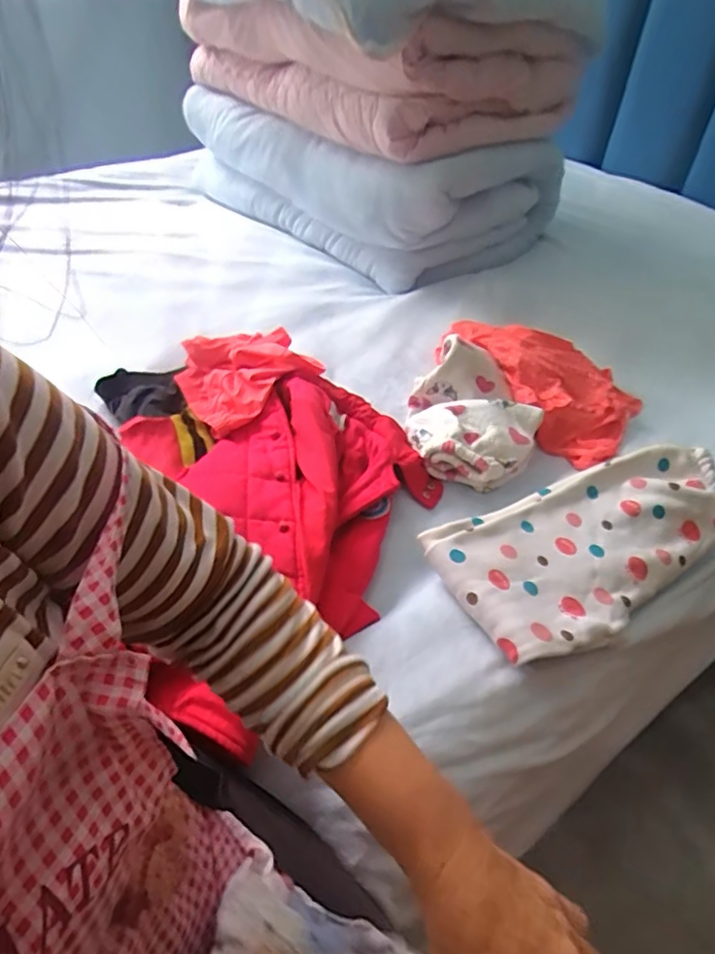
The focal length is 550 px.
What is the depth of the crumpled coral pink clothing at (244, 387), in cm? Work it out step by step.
Edge pixels: (185, 401), (288, 334)
Actual size ≈ 18.1 cm
Apparent size = √((288 − 185)² + (401 − 334)²) = 123 px
Depth = focal length × actual size / apparent size = 550 × 18.1 / 123 = 80.9 cm
